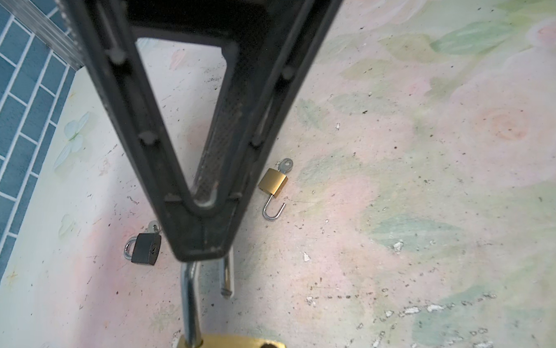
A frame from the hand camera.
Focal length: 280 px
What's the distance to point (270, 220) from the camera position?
24.5 cm

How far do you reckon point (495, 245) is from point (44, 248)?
52.7 cm

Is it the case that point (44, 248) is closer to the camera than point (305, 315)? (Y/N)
N

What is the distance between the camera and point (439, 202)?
20.7 cm

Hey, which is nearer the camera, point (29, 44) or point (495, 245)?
Point (495, 245)

